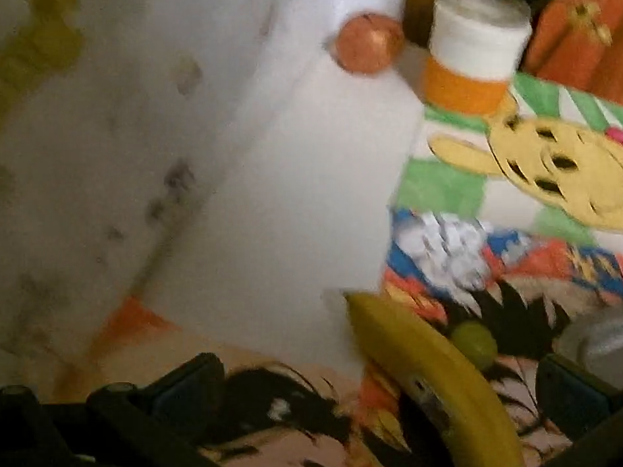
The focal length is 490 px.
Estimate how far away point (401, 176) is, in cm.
34.8
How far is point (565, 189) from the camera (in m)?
0.38
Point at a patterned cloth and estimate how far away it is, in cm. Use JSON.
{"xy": [47, 47], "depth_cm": 9.9}
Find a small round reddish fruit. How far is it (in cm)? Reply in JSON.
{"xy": [369, 42], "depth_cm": 41.7}
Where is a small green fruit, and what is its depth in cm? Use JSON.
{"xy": [475, 340], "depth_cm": 23.7}
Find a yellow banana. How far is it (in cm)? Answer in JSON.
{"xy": [442, 390], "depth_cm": 20.1}
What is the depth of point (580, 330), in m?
0.26
